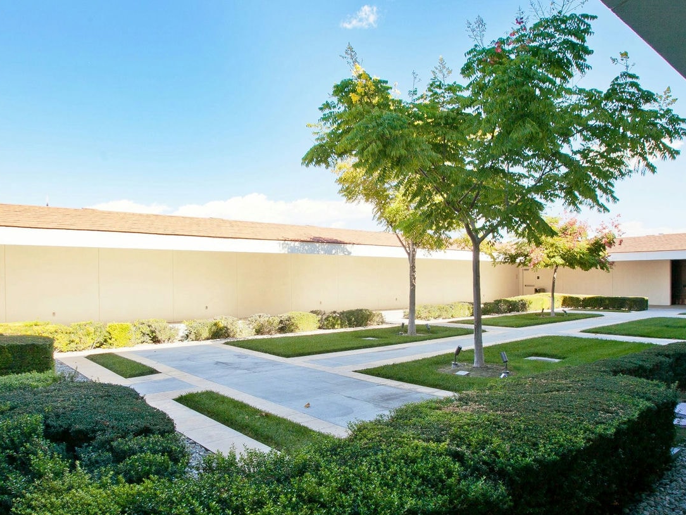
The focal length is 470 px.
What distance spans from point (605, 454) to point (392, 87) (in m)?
6.68

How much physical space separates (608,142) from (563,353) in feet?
19.2

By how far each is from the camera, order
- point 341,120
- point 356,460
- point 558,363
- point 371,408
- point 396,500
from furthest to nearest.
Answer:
point 558,363
point 341,120
point 371,408
point 356,460
point 396,500

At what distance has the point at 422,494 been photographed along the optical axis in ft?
7.85

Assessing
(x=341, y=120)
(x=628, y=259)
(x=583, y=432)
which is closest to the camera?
(x=583, y=432)

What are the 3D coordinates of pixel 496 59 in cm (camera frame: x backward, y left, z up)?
(-740, -230, 296)

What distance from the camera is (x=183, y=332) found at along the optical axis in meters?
15.6

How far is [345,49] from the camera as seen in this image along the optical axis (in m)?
9.36

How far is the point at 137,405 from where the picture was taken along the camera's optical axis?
4.46m

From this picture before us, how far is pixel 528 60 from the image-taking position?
7.04 metres

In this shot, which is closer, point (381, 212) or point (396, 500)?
point (396, 500)

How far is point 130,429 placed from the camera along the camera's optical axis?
3.72 metres

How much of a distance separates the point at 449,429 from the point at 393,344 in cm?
1045

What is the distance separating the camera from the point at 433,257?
26.5 metres

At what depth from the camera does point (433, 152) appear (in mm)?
7889

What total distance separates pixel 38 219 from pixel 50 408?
14.3 meters

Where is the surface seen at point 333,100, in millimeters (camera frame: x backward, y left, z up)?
(-8985, 187, 2892)

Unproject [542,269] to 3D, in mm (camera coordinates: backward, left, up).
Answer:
(-32364, -13507, -885)

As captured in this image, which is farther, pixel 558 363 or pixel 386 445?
pixel 558 363

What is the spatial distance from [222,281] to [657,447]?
18.4 metres

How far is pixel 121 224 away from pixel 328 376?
11688 mm

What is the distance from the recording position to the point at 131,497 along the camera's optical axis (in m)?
2.37
